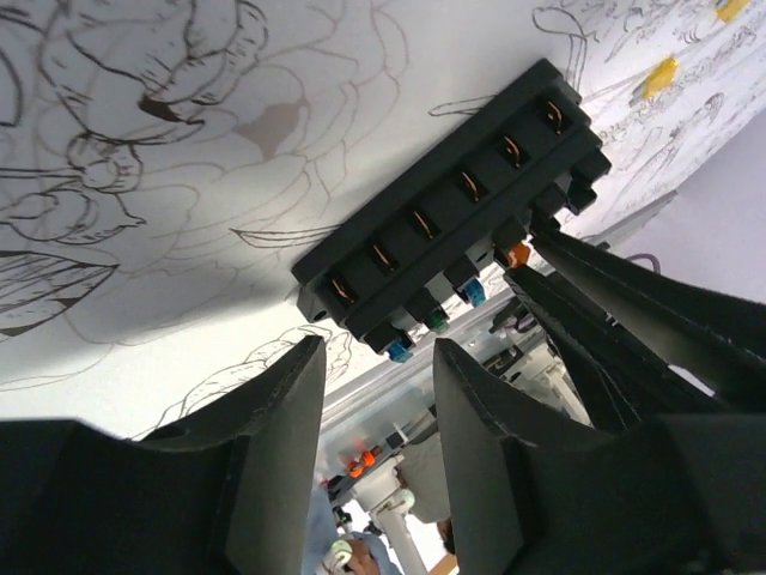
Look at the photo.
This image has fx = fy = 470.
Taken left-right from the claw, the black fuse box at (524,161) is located two inches right.
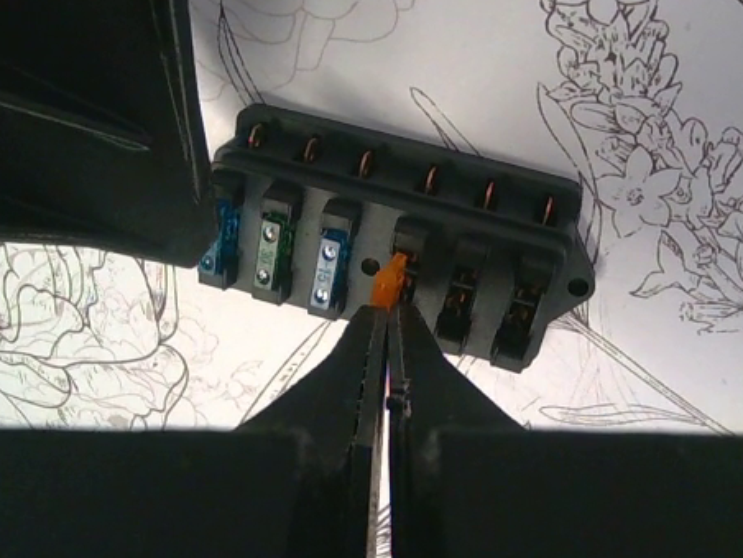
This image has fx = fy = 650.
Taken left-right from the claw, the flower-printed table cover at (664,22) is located three inches right.
